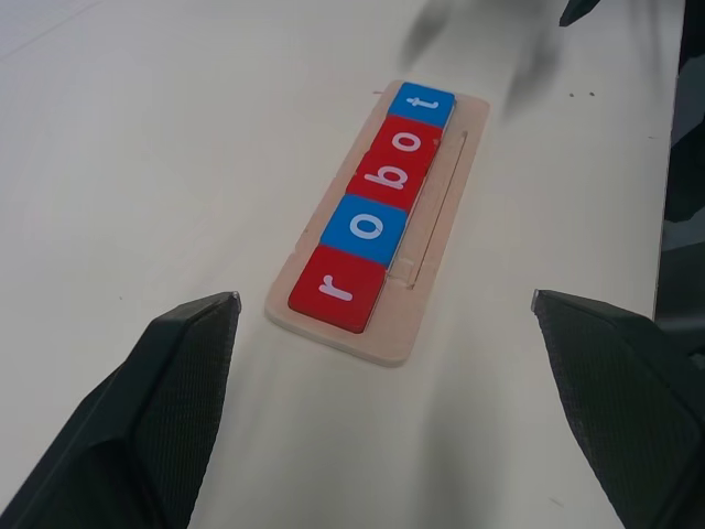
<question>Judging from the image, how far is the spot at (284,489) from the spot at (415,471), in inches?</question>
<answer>1.7 in</answer>
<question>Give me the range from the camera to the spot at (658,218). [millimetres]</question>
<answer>214 mm</answer>
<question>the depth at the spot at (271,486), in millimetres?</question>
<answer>137 mm</answer>
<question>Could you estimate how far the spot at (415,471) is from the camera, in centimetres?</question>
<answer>14.3 cm</answer>
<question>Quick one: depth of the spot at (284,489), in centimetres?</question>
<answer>13.7 cm</answer>
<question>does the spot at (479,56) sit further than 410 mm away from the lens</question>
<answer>no</answer>
